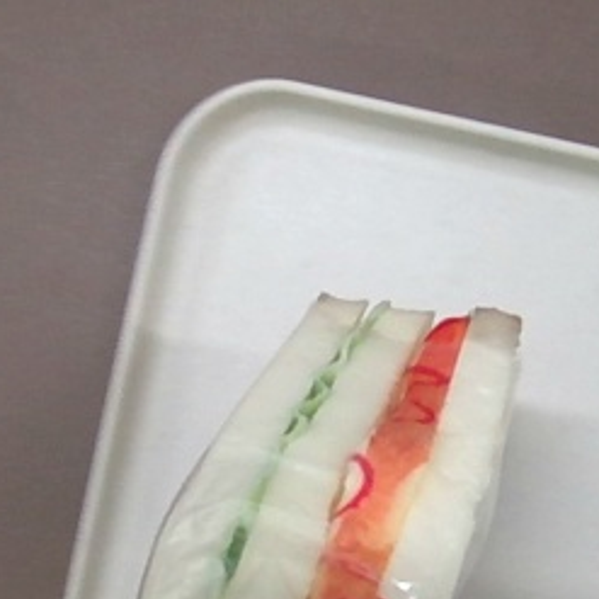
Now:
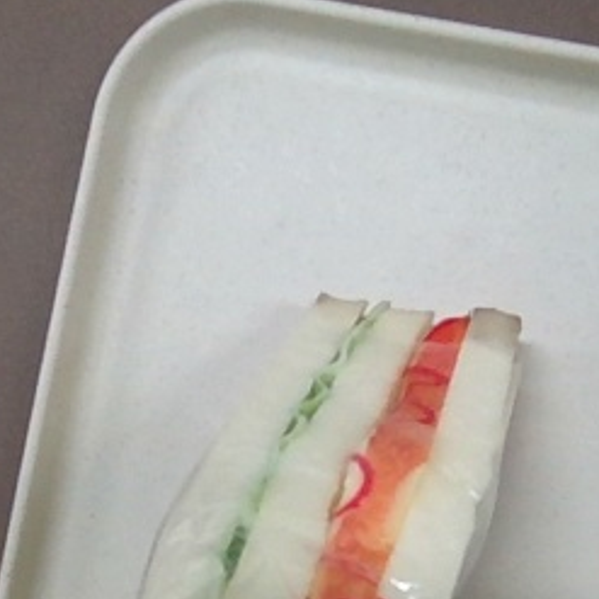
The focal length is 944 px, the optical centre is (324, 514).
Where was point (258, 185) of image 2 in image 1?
[290, 234]
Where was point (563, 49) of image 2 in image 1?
[534, 138]
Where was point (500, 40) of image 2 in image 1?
[485, 128]
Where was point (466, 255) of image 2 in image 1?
[456, 295]
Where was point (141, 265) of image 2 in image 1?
[194, 296]
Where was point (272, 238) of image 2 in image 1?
[301, 277]
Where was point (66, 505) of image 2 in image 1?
[130, 489]
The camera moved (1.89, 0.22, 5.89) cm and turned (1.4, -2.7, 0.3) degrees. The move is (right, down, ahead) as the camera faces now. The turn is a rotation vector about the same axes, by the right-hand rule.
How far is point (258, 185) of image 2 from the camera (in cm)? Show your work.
Match in image 1: (290, 234)
Lens distortion: small
Without the rotation = (290, 234) rotated by (-1.4, 2.7, -0.3) degrees = (333, 259)
Shift in x = 333 − 258 = 75 px
Pixels from centre = 333 − 324 = 9 px
Depth = (focal length × move right − pixels from centre × move ahead) ÷ shift = (944 × 1.89 − 9 × 5.89) ÷ 75 = (1784.16 − 53.01) ÷ 75 = 1731.15 ÷ 75 = 23.1 cm
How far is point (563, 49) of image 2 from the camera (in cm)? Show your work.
Match in image 1: (534, 138)
Lens distortion: small
Without the rotation = (534, 138) rotated by (-1.4, 2.7, -0.3) degrees = (577, 159)
Shift in y = 159 − 49 = 110 px
Pixels from centre = 159 − 514 = -355 px
Depth = (focal length × move down − pixels from centre × move ahead) ÷ shift = (944 × 0.22 − (-355) × 5.89) ÷ 110 = (207.68 − (-2090.95)) ÷ 110 = 2298.63 ÷ 110 = 20.9 cm
